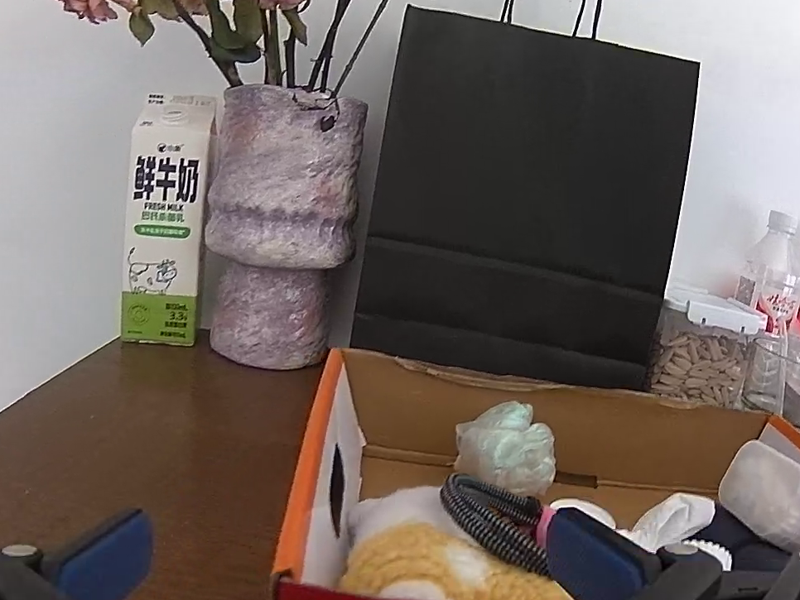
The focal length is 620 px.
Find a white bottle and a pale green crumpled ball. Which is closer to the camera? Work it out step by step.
White bottle: at (795, 498), depth ≈ 25.3 cm
Pale green crumpled ball: at (509, 440), depth ≈ 34.7 cm
Depths: 25.3 < 34.7
Answer: white bottle
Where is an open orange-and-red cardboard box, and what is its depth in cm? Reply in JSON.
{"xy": [323, 420], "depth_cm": 29.1}
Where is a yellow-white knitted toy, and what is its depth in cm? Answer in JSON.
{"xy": [439, 560], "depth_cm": 21.3}
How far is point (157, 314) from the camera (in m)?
0.560
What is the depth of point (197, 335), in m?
0.602
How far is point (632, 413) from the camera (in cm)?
38.7
